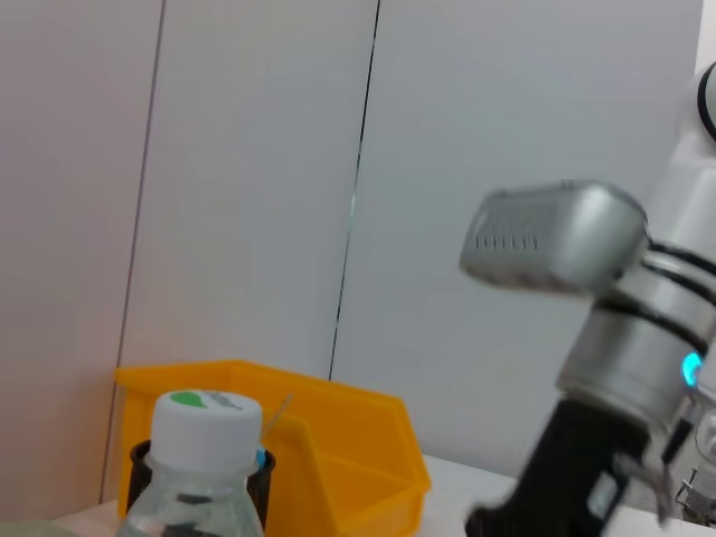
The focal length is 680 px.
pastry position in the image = Not visible.
